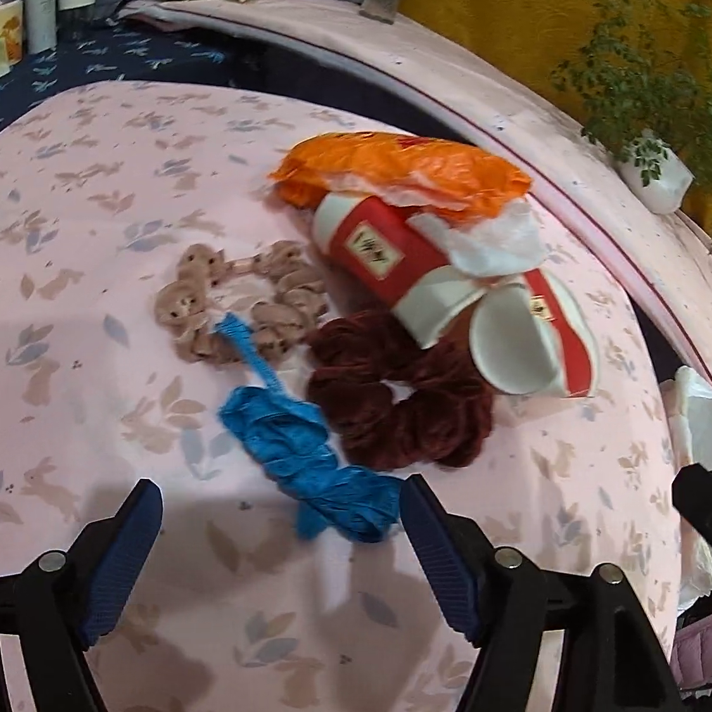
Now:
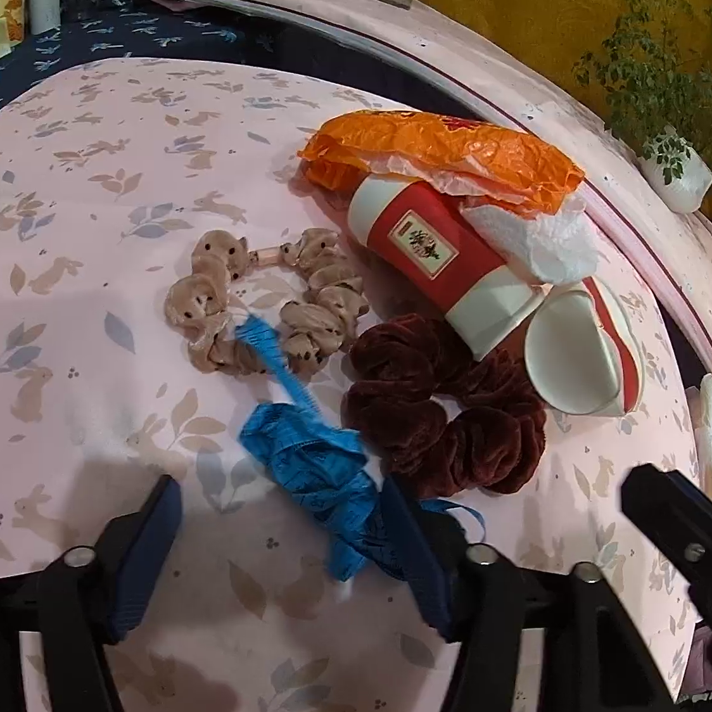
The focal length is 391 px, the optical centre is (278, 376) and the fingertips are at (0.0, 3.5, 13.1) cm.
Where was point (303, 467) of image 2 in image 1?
[272, 437]
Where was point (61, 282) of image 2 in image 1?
[66, 289]
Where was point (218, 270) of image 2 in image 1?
[200, 277]
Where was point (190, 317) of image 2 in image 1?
[175, 316]
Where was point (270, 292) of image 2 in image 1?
[245, 297]
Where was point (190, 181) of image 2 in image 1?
[177, 200]
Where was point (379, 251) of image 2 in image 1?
[337, 258]
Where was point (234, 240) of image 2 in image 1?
[213, 252]
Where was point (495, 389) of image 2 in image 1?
[444, 375]
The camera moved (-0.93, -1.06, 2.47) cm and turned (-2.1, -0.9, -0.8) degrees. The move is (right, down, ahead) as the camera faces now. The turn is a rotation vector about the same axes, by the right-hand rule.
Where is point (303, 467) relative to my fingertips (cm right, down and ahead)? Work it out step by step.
In image 1: (272, 437)
Lens distortion: small
Corrected for the turn = (272, 437) rotated by (2.1, 0.9, 0.8) degrees = (277, 422)
Shift in y = 422 - 467 = -45 px
Pixels from centre = 422 - 376 = 46 px
Depth = (focal length × move down - pixels from centre × move ahead) / shift = (391 × (-1.06) - 46 × 2.47) / (-45) = (-414.46 - 113.62) / (-45) = -528.08 / (-45) = 11.7 cm
Right of the camera = (x - centre x) × depth / focal length = (303 - 278) × 11.7 / 391 = 0.7 cm
Down from the camera = (y - centre y) × depth / focal length = (467 - 376) × 11.7 / 391 = 2.7 cm
From the fingertips = (right, down, depth) - fingertips = (0.7, 2.7, 11.7) - (0.0, 3.5, 13.1) = (0.7, -0.8, -1.4) cm
Between the fingers? maybe
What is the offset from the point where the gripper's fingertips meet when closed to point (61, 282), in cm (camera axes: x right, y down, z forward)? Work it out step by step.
In image 1: (66, 289)
Lens distortion: too large to triangulate
Depth ≈ 14.8 cm
Right of the camera ≈ -9.4 cm
Down from the camera ≈ -4.1 cm
From the fingertips = (right, down, depth) - fingertips = (-9.4, -4.1, 14.8) - (0.0, 3.5, 13.1) = (-9.4, -7.6, 1.7) cm
Between the fingers? no
